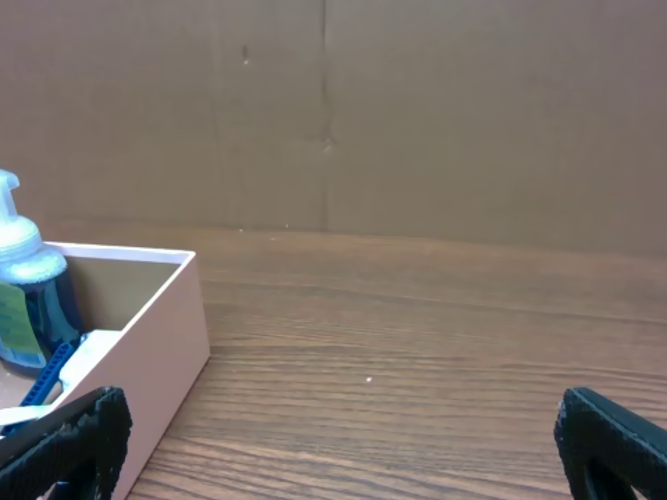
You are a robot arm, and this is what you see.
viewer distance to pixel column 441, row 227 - 609 millimeters
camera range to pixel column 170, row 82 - 584 millimeters
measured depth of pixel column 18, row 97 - 629 millimeters
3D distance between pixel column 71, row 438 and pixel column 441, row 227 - 569 millimeters
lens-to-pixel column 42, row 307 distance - 340 millimeters
